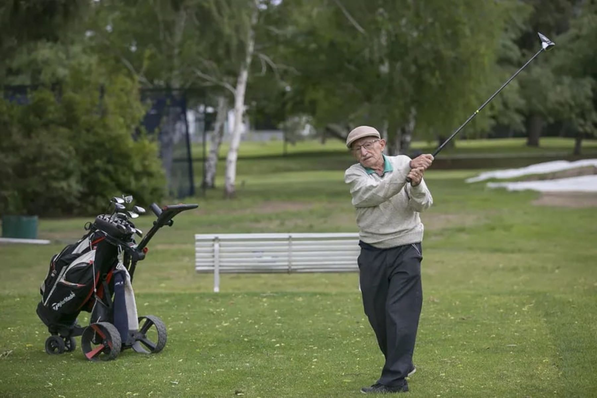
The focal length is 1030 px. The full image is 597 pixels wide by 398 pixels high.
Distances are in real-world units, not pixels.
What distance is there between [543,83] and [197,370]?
1730 inches

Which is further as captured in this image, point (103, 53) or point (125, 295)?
point (103, 53)

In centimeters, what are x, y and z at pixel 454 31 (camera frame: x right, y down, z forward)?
(465, -499, 3072)

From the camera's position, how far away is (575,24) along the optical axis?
47625 millimetres

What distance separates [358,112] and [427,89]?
2.77m

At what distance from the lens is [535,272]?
575 inches

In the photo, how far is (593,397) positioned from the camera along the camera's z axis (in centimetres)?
623

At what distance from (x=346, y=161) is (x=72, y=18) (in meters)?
45.0

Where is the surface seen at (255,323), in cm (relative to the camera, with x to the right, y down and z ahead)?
(-40, 115, 955)

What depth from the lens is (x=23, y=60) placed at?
37.0m

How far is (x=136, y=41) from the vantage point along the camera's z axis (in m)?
32.3

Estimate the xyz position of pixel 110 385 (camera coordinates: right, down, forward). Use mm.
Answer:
(-1236, 1226, 6805)

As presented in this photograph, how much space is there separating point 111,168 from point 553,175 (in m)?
18.6

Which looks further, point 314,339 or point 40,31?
point 40,31

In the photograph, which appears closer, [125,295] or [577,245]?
[125,295]

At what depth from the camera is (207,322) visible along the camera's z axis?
9719 mm

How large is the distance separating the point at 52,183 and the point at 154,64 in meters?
9.84

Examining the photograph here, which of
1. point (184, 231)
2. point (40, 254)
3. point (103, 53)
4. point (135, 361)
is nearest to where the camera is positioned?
point (135, 361)

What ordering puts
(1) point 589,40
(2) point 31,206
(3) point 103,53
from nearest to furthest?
(2) point 31,206, (3) point 103,53, (1) point 589,40

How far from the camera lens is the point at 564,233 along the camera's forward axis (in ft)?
66.3

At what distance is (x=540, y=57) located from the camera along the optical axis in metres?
52.2

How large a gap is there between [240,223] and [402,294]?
16.3 m

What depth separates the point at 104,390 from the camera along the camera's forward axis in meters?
6.65
